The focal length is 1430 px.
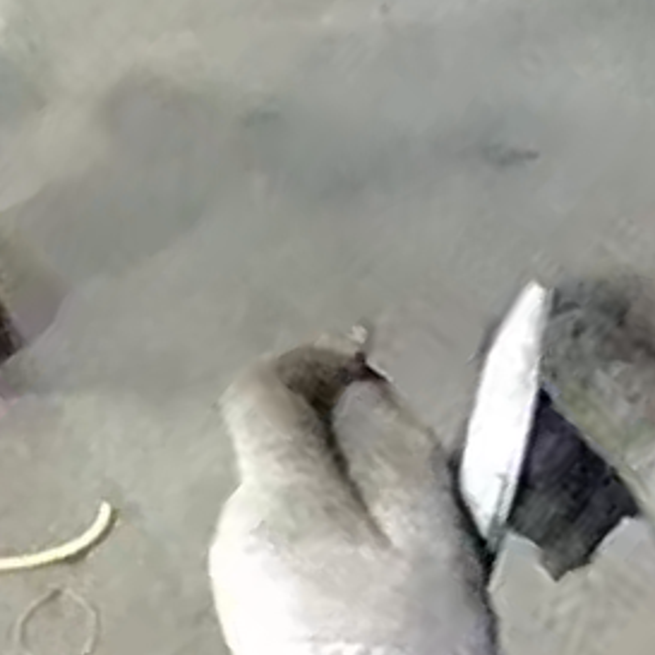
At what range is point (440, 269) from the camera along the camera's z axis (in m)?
1.230

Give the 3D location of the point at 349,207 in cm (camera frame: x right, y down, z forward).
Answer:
(1.9, -10.7, 127.5)

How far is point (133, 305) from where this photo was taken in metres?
1.234

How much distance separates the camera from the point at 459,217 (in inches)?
48.81

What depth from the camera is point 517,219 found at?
122.8cm

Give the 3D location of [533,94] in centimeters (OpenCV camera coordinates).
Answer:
(21.4, -24.2, 148.8)

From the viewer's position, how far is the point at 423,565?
42.7 cm

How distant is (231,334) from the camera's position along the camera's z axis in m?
1.227

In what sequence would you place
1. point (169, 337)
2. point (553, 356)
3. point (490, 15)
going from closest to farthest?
point (553, 356)
point (169, 337)
point (490, 15)

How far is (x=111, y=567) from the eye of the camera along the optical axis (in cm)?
110.0

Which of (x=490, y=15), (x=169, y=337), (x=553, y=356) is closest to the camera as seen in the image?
(x=553, y=356)

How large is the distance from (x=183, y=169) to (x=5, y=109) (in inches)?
10.68

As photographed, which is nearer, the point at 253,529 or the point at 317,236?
the point at 253,529

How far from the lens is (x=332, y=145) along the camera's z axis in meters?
1.257

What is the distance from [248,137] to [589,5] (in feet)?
1.347

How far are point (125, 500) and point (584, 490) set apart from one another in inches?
28.49

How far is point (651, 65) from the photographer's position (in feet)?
4.731

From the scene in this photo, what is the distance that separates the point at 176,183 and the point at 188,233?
46 mm

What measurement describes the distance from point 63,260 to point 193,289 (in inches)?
4.57

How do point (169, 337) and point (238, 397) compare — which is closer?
point (238, 397)

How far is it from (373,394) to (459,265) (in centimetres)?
77.5

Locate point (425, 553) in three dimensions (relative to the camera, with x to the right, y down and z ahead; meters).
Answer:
(0.028, 0.066, 0.428)

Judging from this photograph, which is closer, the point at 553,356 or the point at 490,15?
the point at 553,356
